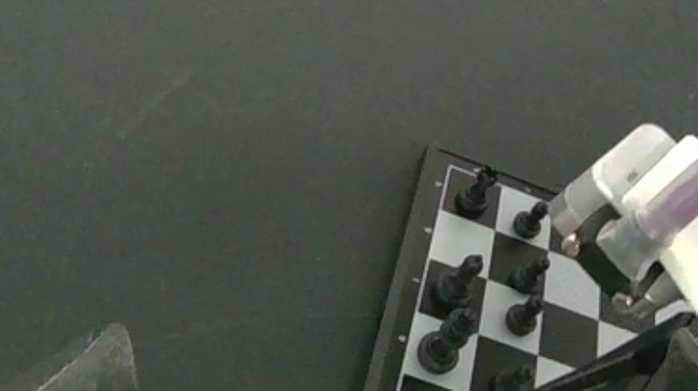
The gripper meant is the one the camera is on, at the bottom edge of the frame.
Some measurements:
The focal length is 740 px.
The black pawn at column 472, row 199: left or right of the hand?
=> Right
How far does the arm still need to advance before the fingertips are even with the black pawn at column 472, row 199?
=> Approximately 26.8 cm
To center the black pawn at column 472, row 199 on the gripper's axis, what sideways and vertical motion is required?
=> Right 3.6 cm and down 13.5 cm
